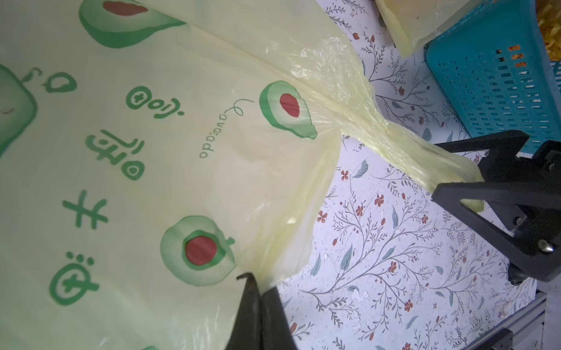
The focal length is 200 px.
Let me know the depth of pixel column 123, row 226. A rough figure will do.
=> Looks like 14 centimeters.
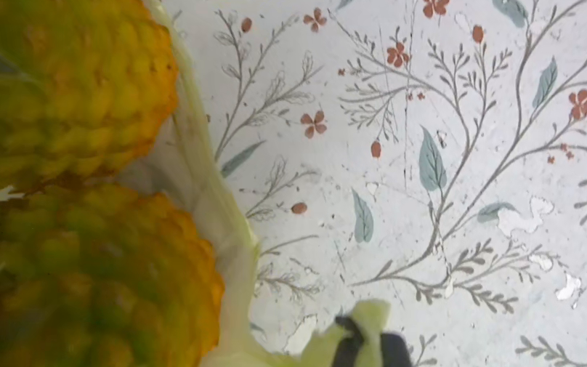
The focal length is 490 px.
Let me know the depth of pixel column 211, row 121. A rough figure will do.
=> Looks like 27 centimeters.
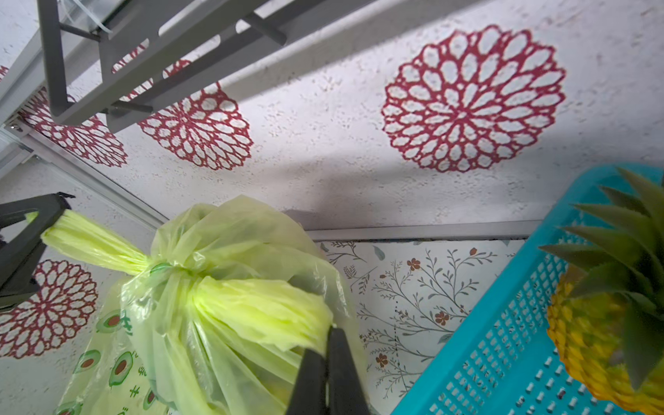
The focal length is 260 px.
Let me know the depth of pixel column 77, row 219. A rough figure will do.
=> Looks like 22 centimeters.
